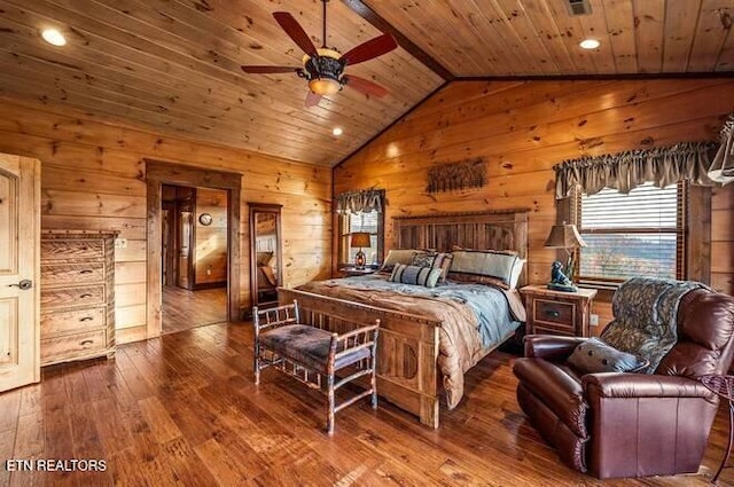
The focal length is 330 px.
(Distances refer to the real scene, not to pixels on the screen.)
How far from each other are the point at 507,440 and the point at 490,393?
0.68 metres

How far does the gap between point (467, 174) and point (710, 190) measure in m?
2.37

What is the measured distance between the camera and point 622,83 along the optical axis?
3406 millimetres

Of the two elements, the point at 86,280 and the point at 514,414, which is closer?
the point at 514,414

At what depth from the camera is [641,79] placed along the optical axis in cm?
328

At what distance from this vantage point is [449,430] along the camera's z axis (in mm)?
2281

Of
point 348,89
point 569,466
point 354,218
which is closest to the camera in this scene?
point 569,466

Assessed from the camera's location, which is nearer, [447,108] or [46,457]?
[46,457]

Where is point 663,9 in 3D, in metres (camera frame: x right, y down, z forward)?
(1.96, -1.54, 2.17)

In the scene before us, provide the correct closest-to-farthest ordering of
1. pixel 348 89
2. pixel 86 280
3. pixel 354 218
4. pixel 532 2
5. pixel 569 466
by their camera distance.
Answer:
pixel 569 466, pixel 532 2, pixel 86 280, pixel 348 89, pixel 354 218

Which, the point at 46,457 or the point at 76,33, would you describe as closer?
the point at 46,457

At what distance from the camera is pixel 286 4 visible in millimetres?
2945

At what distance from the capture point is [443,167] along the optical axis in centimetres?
479

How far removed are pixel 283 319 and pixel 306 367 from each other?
1.40m

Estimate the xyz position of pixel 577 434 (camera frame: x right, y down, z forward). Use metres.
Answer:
(1.15, 1.04, 1.80)

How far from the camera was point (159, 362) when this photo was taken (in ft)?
11.4

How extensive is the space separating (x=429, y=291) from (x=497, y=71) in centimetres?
283

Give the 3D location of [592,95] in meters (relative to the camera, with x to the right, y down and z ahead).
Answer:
(2.45, -1.61, 3.58)

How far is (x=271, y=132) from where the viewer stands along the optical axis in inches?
195

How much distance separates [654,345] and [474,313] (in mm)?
1172

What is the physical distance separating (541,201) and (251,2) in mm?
3625

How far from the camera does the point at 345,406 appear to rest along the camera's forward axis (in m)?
2.33

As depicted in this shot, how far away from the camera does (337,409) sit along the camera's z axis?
2268mm
